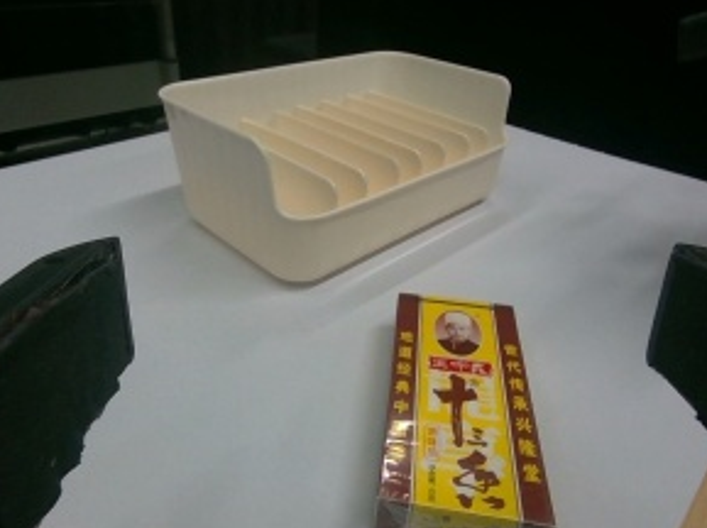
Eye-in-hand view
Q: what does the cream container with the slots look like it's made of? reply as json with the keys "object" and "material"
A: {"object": "cream container", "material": "plastic"}
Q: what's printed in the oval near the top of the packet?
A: a portrait of a person
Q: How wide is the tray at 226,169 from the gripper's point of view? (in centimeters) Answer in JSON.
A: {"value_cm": 23.6}
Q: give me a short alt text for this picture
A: slotted container and small packet on a white table
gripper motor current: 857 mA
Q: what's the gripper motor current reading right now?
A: 857 mA
